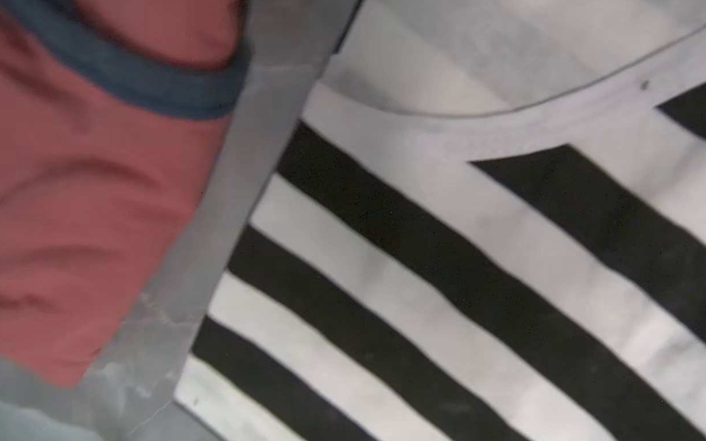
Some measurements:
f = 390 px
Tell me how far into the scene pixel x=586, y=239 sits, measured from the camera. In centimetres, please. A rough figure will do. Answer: The camera is 11 centimetres from pixel x=586, y=239.
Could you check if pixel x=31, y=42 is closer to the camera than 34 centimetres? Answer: yes
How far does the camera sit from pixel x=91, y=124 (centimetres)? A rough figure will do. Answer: Roughly 15 centimetres.
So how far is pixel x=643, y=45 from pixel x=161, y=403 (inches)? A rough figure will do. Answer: I'd say 9 inches.
